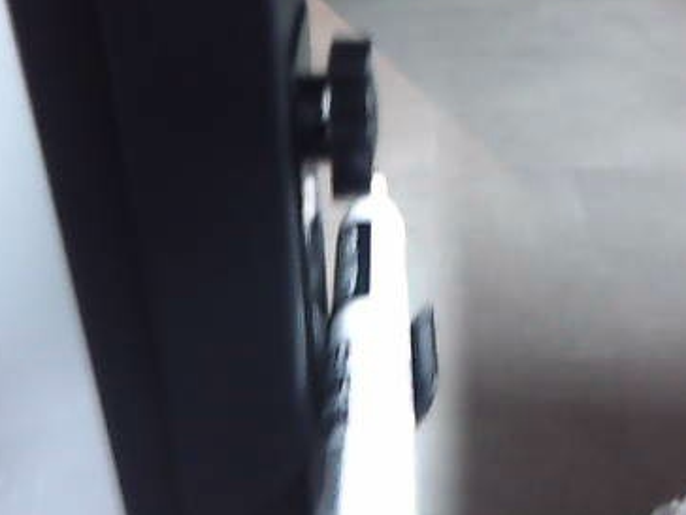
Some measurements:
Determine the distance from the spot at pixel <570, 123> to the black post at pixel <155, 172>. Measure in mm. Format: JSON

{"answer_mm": 1925}

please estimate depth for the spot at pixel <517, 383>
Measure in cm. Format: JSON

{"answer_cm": 127.9}

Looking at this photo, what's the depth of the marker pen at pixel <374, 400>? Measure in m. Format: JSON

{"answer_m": 0.135}

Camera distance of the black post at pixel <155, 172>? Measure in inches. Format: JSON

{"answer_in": 4.3}

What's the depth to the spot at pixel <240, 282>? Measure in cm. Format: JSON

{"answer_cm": 11.9}

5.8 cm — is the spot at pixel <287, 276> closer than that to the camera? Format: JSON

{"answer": false}

